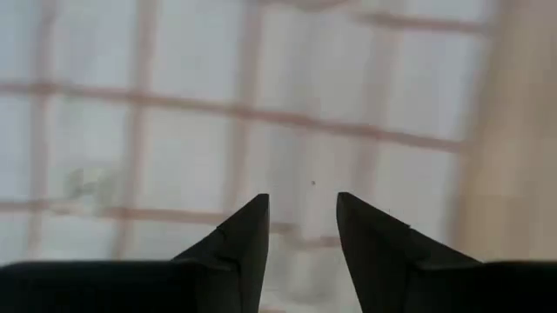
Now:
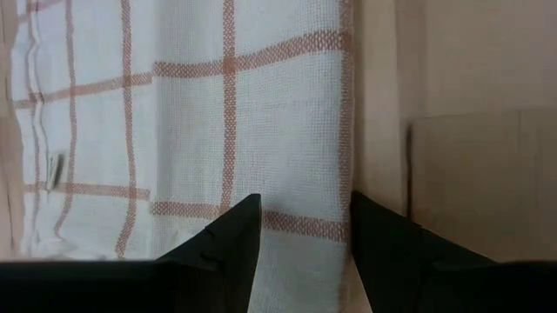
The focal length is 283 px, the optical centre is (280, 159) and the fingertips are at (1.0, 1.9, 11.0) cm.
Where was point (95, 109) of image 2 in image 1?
[179, 127]
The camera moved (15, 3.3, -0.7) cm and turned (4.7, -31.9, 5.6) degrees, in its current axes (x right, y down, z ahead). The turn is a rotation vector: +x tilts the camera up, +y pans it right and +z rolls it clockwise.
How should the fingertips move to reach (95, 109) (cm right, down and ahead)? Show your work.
Same point in image 1: (179, 127)
Lens distortion: small
With the camera's turn undone = (179, 127) rotated by (-4.7, 31.9, -5.6) degrees = (340, 154)
Disparity in x = 340 - 95 = 245 px
Pixels from centre = 340 - 280 = 60 px
Depth = (focal length × move right - pixels from centre × move ahead) / disparity = (283 × 15 - 60 × (-0.7)) / 245 = (4245 - (-42)) / 245 = 4287 / 245 = 17.5 cm
Right of the camera ≈ -11.6 cm
Down from the camera ≈ -3.1 cm
From the fingertips = (right, down, depth) - fingertips = (-11.6, -3.1, 17.5) - (1.0, 1.9, 11.0) = (-12.6, -5.0, 6.5) cm
Between the fingers? no
